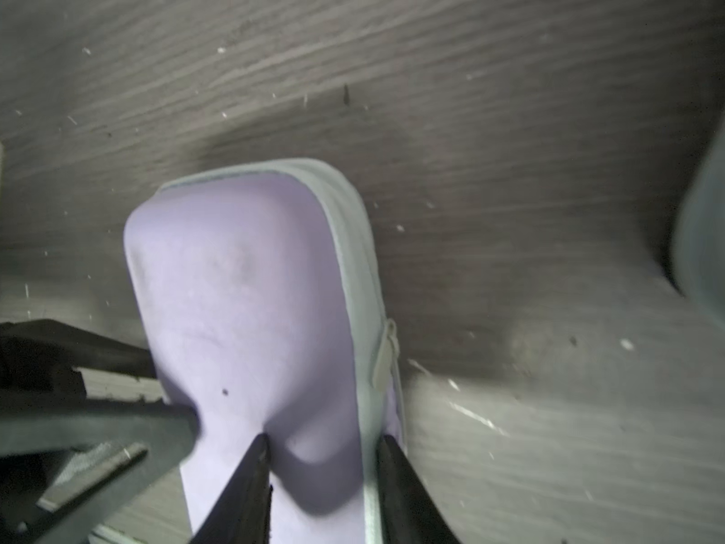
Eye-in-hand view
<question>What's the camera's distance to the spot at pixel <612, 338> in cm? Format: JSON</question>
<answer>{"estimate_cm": 9.5}</answer>
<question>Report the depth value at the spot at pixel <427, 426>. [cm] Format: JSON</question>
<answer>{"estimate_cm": 12.2}</answer>
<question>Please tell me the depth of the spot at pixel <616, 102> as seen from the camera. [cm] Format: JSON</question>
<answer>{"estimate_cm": 7.9}</answer>
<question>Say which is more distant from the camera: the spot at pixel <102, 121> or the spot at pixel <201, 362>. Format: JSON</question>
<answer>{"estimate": "spot at pixel <102, 121>"}</answer>
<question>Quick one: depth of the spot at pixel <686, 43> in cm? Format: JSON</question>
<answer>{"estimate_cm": 7.4}</answer>
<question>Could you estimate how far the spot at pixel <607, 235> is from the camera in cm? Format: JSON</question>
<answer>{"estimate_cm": 8.8}</answer>
